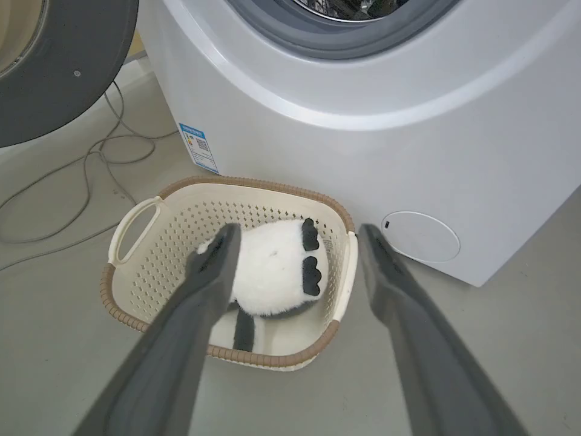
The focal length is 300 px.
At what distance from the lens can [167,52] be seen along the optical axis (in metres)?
0.456

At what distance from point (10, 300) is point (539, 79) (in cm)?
81.1

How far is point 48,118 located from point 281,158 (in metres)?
0.331

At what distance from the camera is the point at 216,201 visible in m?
0.490

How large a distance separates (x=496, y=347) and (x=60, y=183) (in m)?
0.955

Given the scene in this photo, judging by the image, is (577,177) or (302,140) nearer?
(577,177)

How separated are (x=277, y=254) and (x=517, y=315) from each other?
0.389 m

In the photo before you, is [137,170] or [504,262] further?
[137,170]

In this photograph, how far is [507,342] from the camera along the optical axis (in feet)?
1.414

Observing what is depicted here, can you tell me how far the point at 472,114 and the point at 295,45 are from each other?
21.5 centimetres

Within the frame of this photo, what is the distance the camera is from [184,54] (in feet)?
1.436

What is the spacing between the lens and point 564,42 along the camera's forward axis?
20.8 cm

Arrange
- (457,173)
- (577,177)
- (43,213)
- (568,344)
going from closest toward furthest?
(577,177)
(457,173)
(568,344)
(43,213)

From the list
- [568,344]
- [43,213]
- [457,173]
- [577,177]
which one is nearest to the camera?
[577,177]

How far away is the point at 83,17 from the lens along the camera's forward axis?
0.344m

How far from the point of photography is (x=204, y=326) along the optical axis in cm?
7.8

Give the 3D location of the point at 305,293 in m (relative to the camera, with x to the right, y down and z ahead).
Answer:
(0.020, 0.101, 0.398)

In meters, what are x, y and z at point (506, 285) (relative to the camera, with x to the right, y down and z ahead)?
(0.359, 0.112, 0.485)

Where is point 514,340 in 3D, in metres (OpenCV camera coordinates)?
(0.333, 0.182, 0.433)

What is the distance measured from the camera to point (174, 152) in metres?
0.767

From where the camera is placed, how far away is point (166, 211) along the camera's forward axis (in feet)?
1.490

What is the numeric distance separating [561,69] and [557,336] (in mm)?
408
